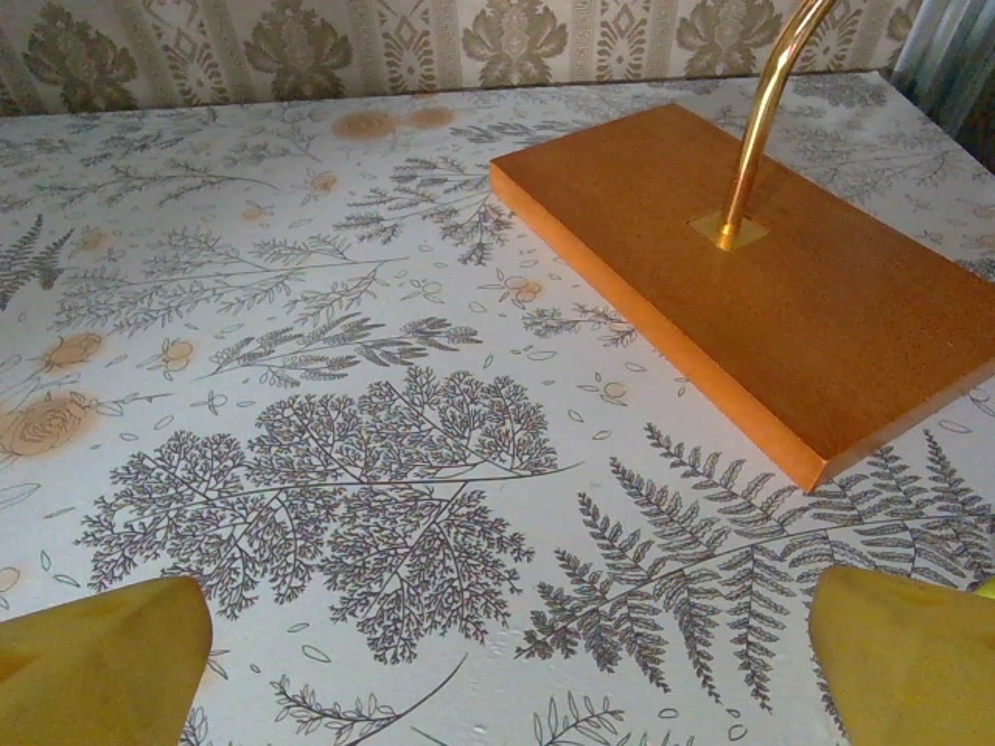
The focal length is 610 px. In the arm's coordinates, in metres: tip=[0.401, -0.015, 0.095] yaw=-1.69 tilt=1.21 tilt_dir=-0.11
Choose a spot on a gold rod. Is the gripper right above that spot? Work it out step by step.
Gold rod: pixel (765, 109)
Spot straight below the gripper: (518, 737)
Offset right in the image ≈ 0.099 m
Offset up in the image ≈ 0.184 m
Image right, in the arm's axes = (cos(yaw), sin(yaw)) = (cos(-1.69), sin(-1.69)) = (-0.119, -0.993)
Image up, in the arm's axes = (-sin(yaw), cos(yaw)) = (0.993, -0.119)
Move = offset right × image right + offset up × image up = 0.099 × (-0.119, -0.993) + 0.184 × (0.993, -0.119) = (0.171, -0.120) m
Goal = tip + move = (0.401, -0.015) + (0.171, -0.120) = (0.572, -0.135) m
Length of the move = √(0.171² + (-0.120)²) = 0.209 m
Lined up (within 0.02 m)? 0.209 ≥ 0.02, so no
